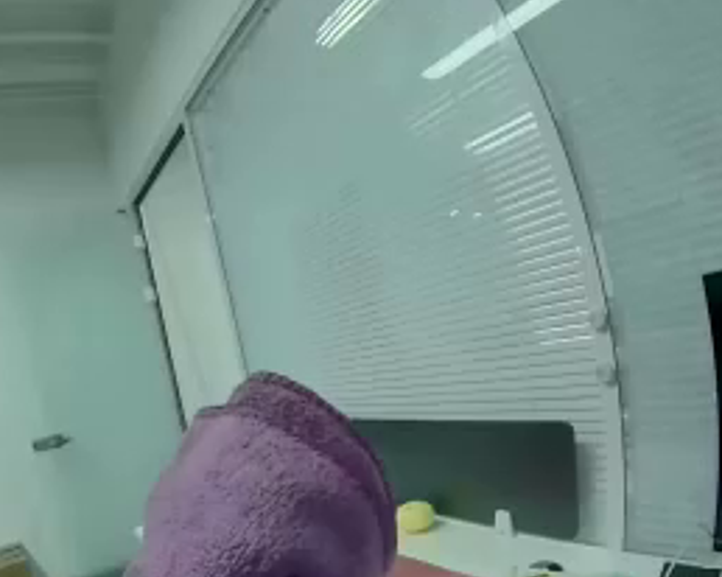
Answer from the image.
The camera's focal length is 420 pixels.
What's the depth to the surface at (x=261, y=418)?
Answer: 9.9 centimetres
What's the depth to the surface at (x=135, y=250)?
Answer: 244.4 centimetres
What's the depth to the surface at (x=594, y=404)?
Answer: 75.8 centimetres
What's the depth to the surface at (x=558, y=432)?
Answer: 77.2 centimetres
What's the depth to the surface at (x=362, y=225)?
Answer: 114.3 centimetres
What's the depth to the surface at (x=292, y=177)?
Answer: 131.9 centimetres
